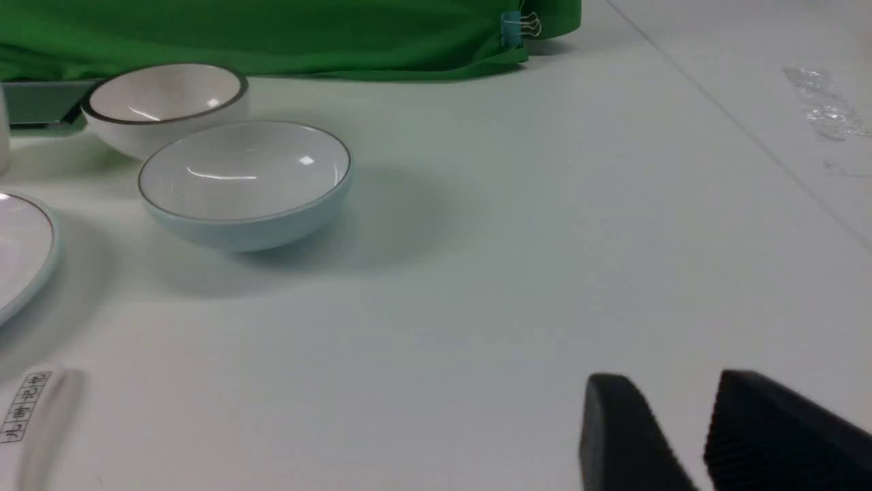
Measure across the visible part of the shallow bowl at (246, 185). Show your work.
Actual size ≈ 12.4 cm
Opposite edges: (137, 186), (349, 186)
Size in pixels = 349 − 137 = 212 px
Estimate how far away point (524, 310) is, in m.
0.345
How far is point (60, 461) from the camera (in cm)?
26.3
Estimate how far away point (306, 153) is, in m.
0.422
